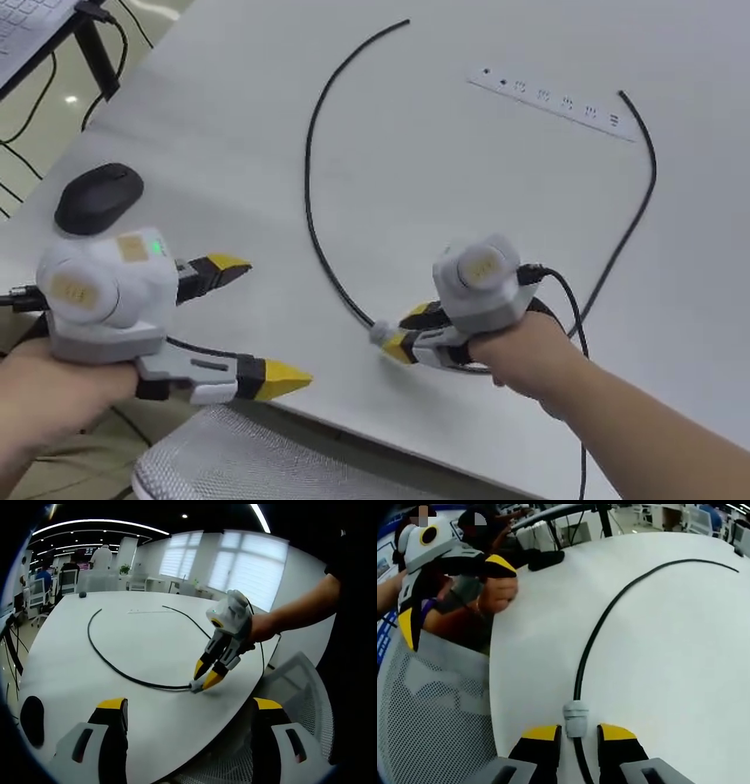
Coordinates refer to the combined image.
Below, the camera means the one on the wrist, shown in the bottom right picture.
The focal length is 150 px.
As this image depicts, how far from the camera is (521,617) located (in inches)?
9.57

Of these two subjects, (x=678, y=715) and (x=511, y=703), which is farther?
(x=511, y=703)

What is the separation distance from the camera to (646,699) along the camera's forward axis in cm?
11.5

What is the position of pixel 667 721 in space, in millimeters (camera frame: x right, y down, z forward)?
(91, 68, 95)

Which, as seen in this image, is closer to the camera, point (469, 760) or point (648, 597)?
point (469, 760)

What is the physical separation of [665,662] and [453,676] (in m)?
0.27

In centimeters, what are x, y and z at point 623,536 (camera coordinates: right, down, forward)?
(18.7, -35.5, 36.7)

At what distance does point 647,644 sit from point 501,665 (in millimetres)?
189

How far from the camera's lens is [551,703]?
14.3cm

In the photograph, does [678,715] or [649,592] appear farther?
[649,592]

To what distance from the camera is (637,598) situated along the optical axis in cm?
18.9

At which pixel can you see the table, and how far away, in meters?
(680, 654), 0.125 meters

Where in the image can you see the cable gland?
(575, 720)

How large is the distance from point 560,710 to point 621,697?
0.06 metres

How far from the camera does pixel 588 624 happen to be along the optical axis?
18.8 centimetres

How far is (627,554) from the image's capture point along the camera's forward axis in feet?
0.92

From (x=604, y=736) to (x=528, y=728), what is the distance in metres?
0.09

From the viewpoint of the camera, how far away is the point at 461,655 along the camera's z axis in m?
0.20

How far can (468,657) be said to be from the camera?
0.697ft
